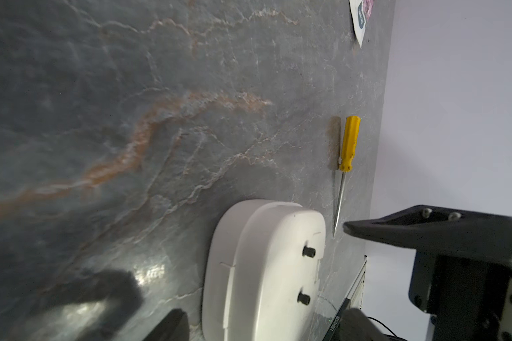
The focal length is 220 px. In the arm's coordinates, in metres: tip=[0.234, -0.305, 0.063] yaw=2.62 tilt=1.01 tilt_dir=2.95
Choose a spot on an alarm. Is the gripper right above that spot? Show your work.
Alarm: at (264, 290)
Where the gripper would land: (189, 284)
Gap right in the image ≈ 0.013 m
Gap up in the image ≈ 0.004 m
Image right, in the arm's axes = (cos(yaw), sin(yaw)) = (cos(2.62), sin(2.62)) = (-0.867, 0.498)
Image up, in the arm's axes = (-sin(yaw), cos(yaw)) = (-0.498, -0.867)
Move = gap right * image right + gap up * image up = 0.013 * (-0.867, 0.498) + 0.004 * (-0.498, -0.867) = (-0.013, 0.003) m
New position = tip + move = (0.234, -0.305) + (-0.013, 0.003) = (0.221, -0.302) m
Distance to move = sqrt((-0.013)^2 + 0.003^2) = 0.013 m
Lined up (within 0.02 m)? 0.013 < 0.02, so yes
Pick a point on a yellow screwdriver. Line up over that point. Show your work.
Yellow screwdriver: at (349, 141)
Where the gripper would land: (189, 284)
Gap right in the image ≈ 0.243 m
Gap up in the image ≈ 0.074 m
Image right, in the arm's axes = (cos(yaw), sin(yaw)) = (cos(2.62), sin(2.62)) = (-0.867, 0.498)
Image up, in the arm's axes = (-sin(yaw), cos(yaw)) = (-0.498, -0.867)
Move = gap right * image right + gap up * image up = 0.243 * (-0.867, 0.498) + 0.074 * (-0.498, -0.867) = (-0.248, 0.057) m
New position = tip + move = (0.234, -0.305) + (-0.248, 0.057) = (-0.014, -0.248) m
Distance to move = sqrt((-0.248)^2 + 0.057^2) = 0.254 m
Lined up before the move (within 0.02 m)? 0.254 >= 0.02, so no
